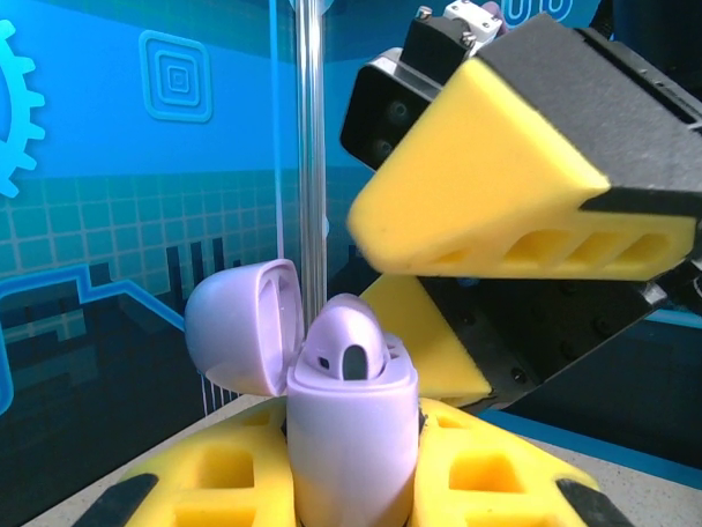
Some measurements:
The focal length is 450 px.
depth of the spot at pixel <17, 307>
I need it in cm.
Maybe 50.5 centimeters.
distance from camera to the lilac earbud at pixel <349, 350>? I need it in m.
The lilac earbud at pixel <349, 350> sits about 0.064 meters away.
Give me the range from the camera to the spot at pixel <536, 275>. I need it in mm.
The spot at pixel <536, 275> sits about 86 millimeters away.
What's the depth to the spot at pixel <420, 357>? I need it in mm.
I'd estimate 149 millimeters.
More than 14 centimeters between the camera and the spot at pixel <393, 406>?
No.
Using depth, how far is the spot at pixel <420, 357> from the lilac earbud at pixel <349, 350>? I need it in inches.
It's about 3.6 inches.
